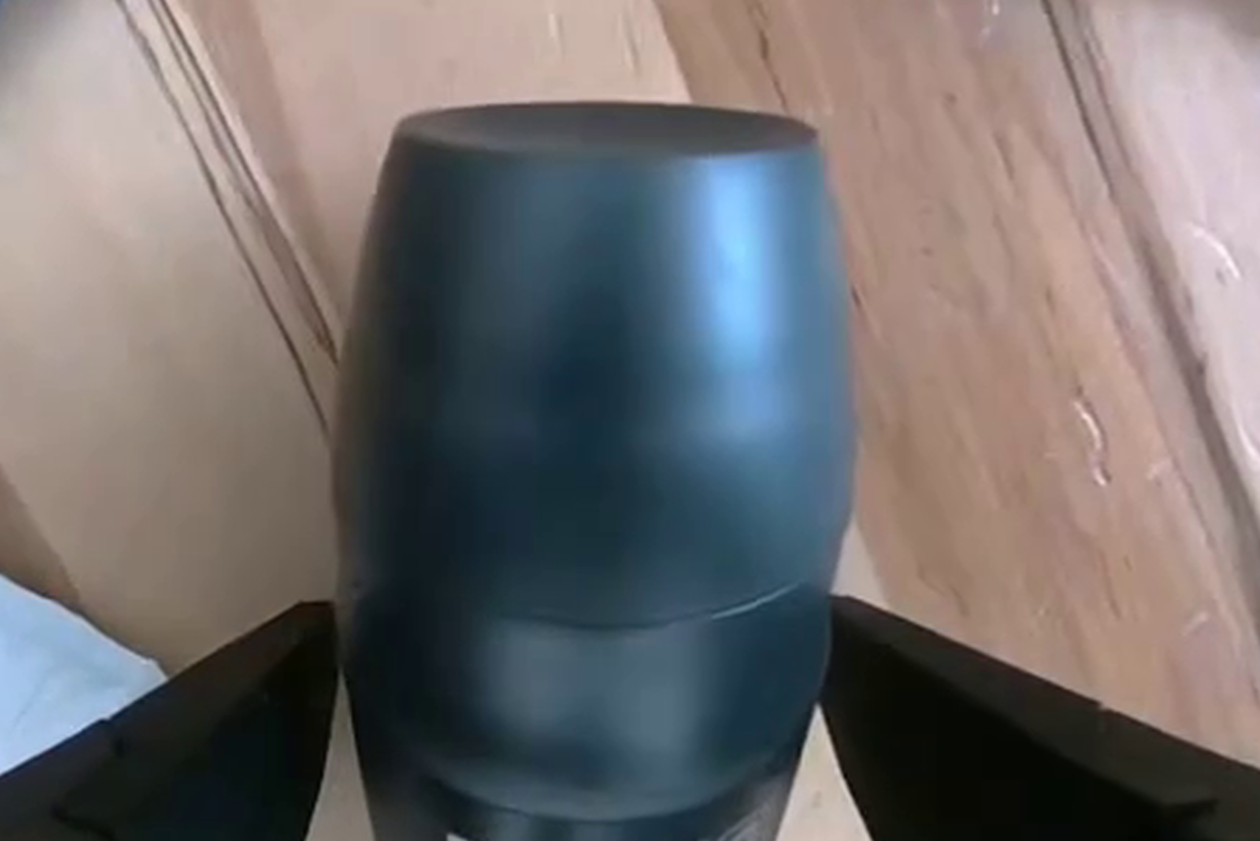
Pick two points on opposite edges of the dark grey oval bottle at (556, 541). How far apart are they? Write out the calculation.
Actual span ≈ 4.3 cm
Edge pixels: (338, 541), (839, 541)
Apparent span = 839 - 338 = 501 px
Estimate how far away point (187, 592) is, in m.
0.109
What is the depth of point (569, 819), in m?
0.075
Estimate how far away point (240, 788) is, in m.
0.076
